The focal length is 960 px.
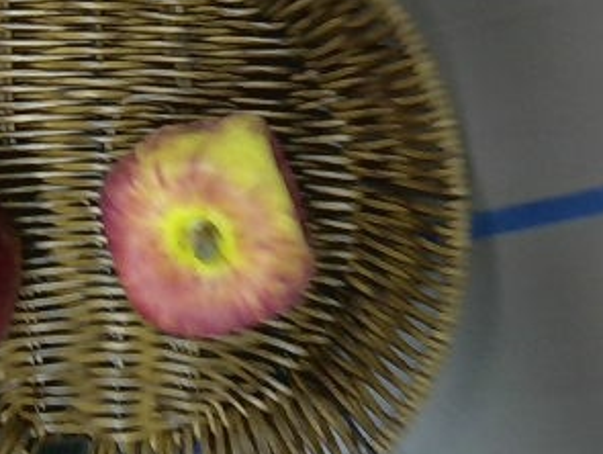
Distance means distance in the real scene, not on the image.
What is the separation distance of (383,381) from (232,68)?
12.4 centimetres

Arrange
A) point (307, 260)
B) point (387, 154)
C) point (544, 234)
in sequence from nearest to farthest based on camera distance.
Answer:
point (307, 260)
point (387, 154)
point (544, 234)

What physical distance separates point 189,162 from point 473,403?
0.533ft

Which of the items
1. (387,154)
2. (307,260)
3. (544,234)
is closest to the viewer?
(307,260)

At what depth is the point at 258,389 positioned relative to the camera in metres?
0.366

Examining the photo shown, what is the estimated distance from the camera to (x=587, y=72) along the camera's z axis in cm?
34.1

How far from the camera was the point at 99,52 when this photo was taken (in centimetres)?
33.6

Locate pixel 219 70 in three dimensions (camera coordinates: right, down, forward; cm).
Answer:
(-2.9, -5.6, 34.0)

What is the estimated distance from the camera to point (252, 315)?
0.291 metres

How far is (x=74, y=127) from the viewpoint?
1.129 feet

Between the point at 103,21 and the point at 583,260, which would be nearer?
the point at 103,21

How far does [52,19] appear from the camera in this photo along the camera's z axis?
1.098 feet

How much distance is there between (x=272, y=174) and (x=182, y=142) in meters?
0.029

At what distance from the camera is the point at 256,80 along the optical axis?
33.8cm

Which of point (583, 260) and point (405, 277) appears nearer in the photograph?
point (405, 277)

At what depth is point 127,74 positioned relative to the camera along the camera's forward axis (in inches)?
13.38

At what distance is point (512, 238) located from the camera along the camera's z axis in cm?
35.9

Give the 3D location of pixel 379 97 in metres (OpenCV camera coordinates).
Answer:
(0.026, -0.044, 0.324)

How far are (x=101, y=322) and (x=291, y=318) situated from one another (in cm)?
7.1

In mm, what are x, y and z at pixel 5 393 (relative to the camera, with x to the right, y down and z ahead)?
(-113, 63, 367)

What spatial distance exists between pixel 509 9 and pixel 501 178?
0.062 meters

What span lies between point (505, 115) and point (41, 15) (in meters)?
0.171

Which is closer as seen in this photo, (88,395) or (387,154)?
(387,154)
